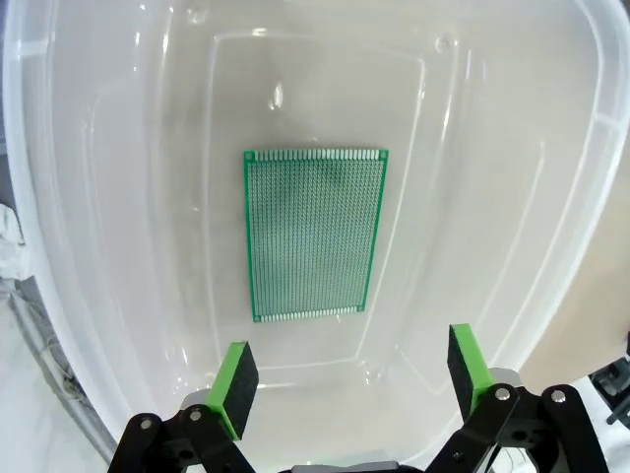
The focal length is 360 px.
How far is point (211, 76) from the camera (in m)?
0.159
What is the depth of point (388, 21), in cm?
16.0
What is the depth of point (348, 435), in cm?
27.0
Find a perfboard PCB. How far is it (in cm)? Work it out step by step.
Pixel: (316, 235)
Endpoints: (247, 235), (376, 235)
Size in the image = 376 - 247 = 129 px
True size ≈ 8.1 cm
Distance = focal length × true size / size in the image = 360 × 8.1 / 129 = 22.6 cm
